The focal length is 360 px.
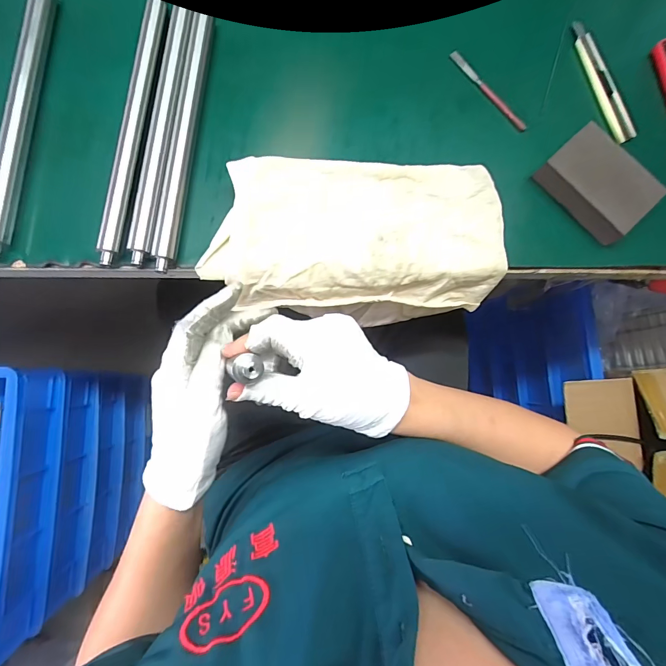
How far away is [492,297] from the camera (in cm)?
83.0

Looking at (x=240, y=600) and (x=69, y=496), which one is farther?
(x=69, y=496)

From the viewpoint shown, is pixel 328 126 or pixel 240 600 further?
pixel 328 126

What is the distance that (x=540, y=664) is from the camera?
146mm

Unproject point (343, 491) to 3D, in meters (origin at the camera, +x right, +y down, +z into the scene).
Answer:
(0.007, 0.103, 0.236)

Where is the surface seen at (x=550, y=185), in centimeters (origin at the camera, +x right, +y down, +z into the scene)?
(20.1, -13.6, 33.5)

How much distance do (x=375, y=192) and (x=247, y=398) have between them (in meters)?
0.21

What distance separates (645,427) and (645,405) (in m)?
0.03

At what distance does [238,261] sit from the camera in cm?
30.9

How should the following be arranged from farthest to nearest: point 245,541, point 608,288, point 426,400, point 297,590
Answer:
point 608,288
point 426,400
point 245,541
point 297,590

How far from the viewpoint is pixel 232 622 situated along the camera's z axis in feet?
0.61

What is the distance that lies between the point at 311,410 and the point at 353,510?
66 mm

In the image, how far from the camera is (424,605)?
182 mm

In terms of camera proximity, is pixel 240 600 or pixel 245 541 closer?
pixel 240 600

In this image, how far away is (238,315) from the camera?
0.851 ft

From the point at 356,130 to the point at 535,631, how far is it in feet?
1.23

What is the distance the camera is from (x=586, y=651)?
139mm

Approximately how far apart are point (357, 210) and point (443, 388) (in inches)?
6.73

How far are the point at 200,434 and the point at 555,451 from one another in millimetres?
272

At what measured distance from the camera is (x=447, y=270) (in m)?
0.32

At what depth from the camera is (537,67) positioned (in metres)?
0.36

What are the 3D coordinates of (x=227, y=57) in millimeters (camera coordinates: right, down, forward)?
(-100, -260, 343)

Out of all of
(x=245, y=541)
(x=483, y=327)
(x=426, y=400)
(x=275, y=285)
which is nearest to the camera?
(x=245, y=541)
